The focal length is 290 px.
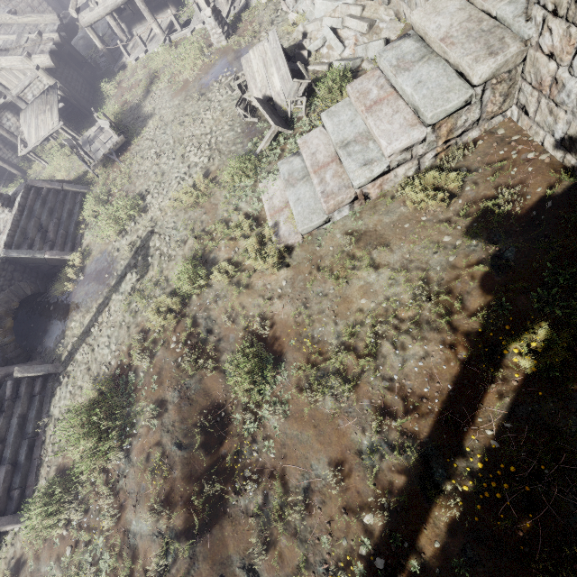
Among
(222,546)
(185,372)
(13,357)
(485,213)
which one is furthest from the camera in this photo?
(13,357)

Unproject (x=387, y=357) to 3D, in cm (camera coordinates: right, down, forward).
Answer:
(176, 123, 516)

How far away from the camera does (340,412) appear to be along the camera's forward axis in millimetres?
5277

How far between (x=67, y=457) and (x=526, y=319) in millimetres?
10234

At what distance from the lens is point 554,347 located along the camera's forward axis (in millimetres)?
3922

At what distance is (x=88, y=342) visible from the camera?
8.65 meters

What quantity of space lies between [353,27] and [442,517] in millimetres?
11293

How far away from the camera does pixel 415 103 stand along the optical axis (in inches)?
201

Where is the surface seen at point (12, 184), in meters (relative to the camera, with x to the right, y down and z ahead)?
(-16.94, -6.38, 17.69)

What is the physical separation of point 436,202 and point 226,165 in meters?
6.42

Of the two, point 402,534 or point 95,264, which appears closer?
point 402,534

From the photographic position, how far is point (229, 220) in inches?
317

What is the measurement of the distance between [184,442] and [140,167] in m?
10.4

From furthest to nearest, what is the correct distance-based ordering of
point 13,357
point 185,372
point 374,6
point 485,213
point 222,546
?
1. point 13,357
2. point 374,6
3. point 185,372
4. point 222,546
5. point 485,213

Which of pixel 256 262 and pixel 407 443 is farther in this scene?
pixel 256 262

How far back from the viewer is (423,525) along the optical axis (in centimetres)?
409

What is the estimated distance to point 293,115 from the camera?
28.0 ft

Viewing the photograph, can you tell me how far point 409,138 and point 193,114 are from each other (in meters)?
9.53

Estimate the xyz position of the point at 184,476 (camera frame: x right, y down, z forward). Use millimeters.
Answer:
(-2109, 3808, 5844)

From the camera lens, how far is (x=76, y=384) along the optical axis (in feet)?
26.8

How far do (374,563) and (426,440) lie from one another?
6.24 feet

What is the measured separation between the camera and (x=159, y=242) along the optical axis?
902cm

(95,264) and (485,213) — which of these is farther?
(95,264)
